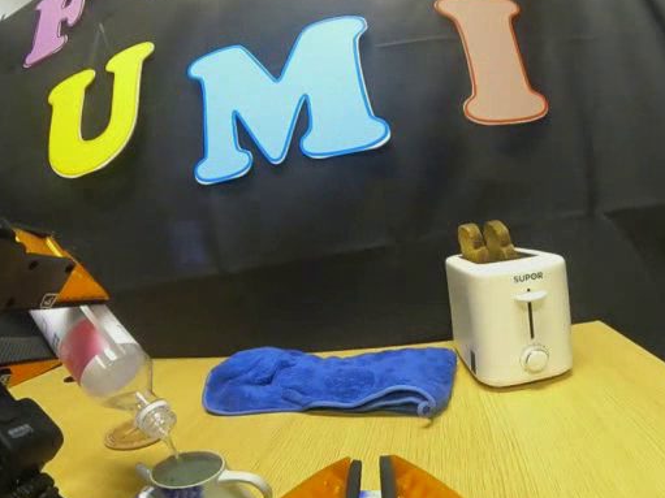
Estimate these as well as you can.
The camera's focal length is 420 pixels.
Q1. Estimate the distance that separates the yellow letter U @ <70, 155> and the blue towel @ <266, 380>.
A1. 687 mm

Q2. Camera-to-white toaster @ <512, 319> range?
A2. 425 mm

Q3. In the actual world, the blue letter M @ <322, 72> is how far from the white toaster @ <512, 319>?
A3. 539 mm

